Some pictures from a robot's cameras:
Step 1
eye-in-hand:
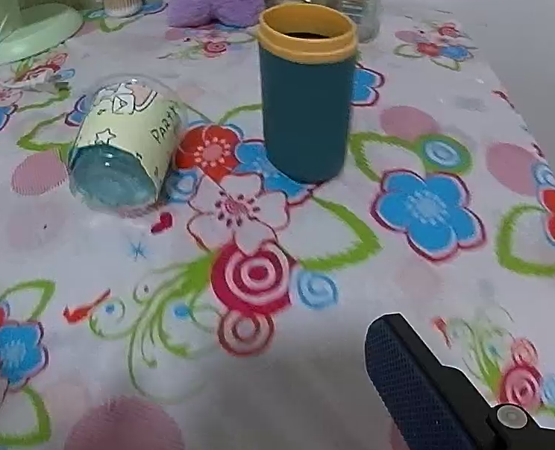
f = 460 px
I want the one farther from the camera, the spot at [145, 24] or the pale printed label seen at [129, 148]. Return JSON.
{"result": "spot at [145, 24]"}

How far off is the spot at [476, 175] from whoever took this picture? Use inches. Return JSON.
{"result_in": 12.9}

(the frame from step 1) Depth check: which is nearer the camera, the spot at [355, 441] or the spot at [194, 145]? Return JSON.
{"result": "spot at [355, 441]"}

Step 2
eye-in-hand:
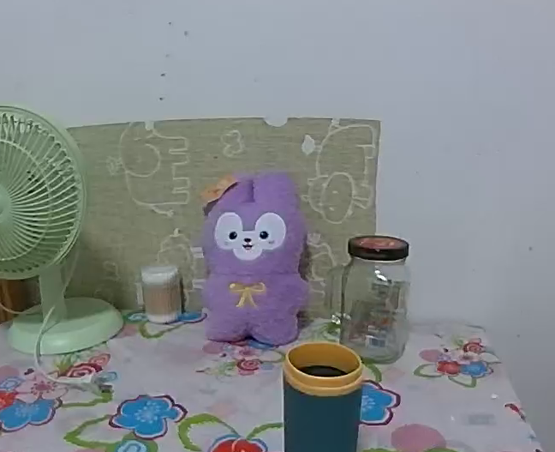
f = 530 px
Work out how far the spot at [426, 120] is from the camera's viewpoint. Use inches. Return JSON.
{"result_in": 27.5}

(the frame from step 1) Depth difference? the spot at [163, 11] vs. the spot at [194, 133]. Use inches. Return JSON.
{"result_in": 8.1}

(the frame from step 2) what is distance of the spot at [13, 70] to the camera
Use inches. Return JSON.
{"result_in": 29.4}

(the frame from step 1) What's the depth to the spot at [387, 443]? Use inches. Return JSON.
{"result_in": 7.7}

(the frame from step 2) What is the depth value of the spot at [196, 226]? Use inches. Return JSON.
{"result_in": 30.2}

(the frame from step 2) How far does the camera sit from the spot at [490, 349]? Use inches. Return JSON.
{"result_in": 25.5}

